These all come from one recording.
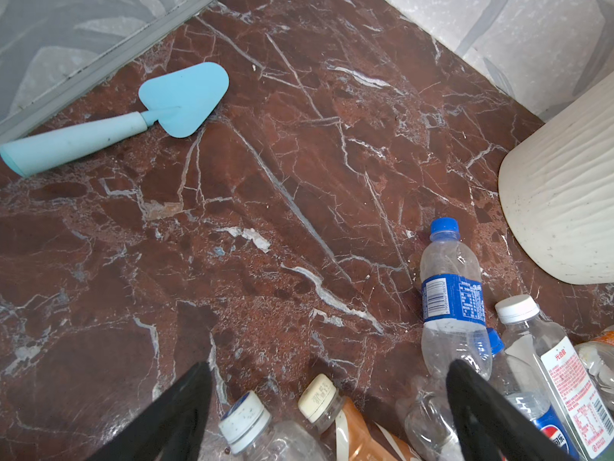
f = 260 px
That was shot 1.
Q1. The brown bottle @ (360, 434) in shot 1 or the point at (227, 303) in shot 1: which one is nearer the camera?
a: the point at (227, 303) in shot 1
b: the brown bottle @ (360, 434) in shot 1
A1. b: the brown bottle @ (360, 434) in shot 1

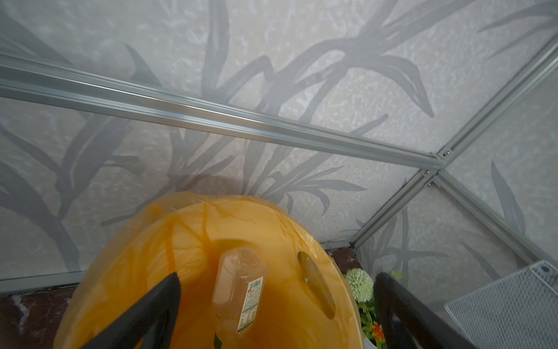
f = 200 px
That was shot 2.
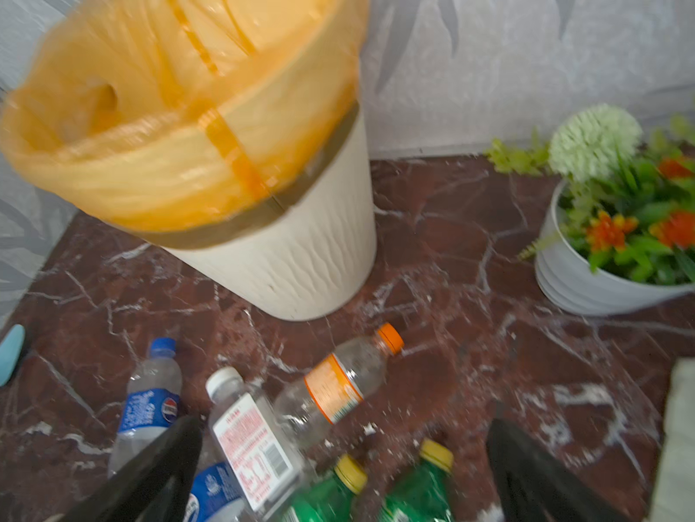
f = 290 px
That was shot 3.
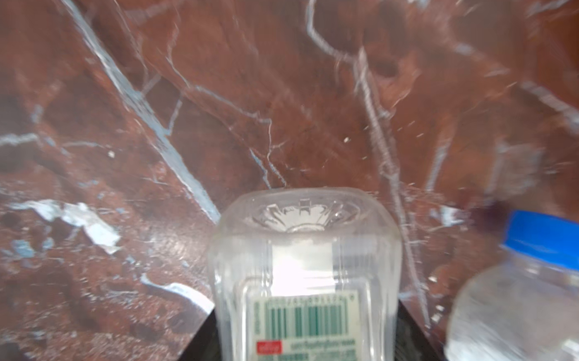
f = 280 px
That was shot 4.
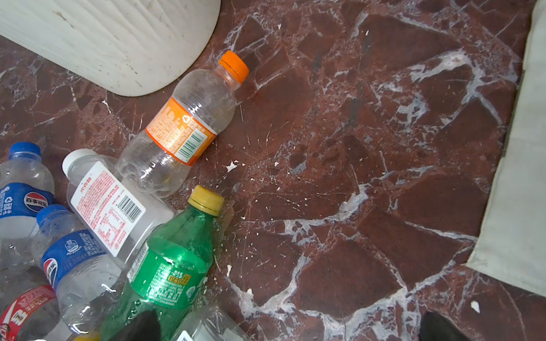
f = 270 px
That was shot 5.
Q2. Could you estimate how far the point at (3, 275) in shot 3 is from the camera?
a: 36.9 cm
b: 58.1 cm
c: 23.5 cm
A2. b: 58.1 cm

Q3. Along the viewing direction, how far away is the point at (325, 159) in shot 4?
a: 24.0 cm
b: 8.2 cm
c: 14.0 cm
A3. c: 14.0 cm

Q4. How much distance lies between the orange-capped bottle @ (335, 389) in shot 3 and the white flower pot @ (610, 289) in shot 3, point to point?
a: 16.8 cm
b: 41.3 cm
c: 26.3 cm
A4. c: 26.3 cm

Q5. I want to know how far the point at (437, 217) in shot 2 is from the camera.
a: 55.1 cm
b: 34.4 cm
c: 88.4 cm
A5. a: 55.1 cm

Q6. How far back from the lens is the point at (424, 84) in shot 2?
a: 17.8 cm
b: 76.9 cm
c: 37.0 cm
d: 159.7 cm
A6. c: 37.0 cm

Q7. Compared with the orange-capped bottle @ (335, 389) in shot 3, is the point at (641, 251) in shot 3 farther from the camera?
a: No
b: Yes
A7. a: No

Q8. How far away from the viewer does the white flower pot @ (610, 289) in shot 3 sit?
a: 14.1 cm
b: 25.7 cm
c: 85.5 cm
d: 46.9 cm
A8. b: 25.7 cm

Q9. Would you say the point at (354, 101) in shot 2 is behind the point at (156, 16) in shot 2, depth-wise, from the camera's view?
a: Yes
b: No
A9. a: Yes

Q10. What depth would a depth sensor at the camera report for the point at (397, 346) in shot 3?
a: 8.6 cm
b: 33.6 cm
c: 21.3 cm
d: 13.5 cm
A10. b: 33.6 cm

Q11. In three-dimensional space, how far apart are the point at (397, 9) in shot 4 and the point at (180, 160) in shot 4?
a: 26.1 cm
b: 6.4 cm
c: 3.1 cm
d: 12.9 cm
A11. d: 12.9 cm

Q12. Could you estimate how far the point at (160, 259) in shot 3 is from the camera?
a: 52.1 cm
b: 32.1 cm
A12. a: 52.1 cm

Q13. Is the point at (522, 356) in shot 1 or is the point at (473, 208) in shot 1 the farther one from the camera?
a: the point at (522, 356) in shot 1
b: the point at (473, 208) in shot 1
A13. b: the point at (473, 208) in shot 1

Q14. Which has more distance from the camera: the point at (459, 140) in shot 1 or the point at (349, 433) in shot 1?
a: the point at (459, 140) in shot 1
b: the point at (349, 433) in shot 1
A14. a: the point at (459, 140) in shot 1

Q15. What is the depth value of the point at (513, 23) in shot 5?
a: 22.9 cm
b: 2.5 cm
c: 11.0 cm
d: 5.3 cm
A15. a: 22.9 cm

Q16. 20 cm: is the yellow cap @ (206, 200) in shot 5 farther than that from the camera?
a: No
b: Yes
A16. b: Yes

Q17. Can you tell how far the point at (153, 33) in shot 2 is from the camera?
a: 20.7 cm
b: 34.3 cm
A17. a: 20.7 cm

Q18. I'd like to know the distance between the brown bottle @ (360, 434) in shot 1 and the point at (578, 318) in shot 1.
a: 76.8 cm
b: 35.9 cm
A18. b: 35.9 cm

